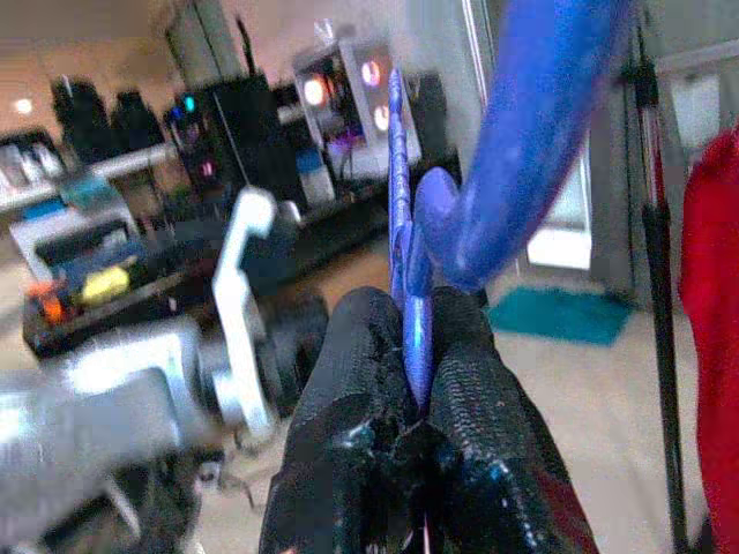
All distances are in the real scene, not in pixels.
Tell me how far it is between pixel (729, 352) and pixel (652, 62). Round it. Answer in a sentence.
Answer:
The vector from pixel (729, 352) to pixel (652, 62) has a length of 0.35 m.
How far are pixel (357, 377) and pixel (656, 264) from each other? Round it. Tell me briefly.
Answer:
Going straight from pixel (357, 377) to pixel (656, 264) covers 0.69 m.
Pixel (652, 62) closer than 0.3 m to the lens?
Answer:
no
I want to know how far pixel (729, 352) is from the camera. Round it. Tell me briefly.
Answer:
Pixel (729, 352) lies at roughly 0.56 m from the camera.
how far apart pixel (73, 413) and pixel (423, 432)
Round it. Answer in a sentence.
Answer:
Measured point to point, pixel (73, 413) and pixel (423, 432) are 0.21 m apart.
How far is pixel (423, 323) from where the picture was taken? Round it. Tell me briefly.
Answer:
Pixel (423, 323) lies at roughly 0.07 m from the camera.
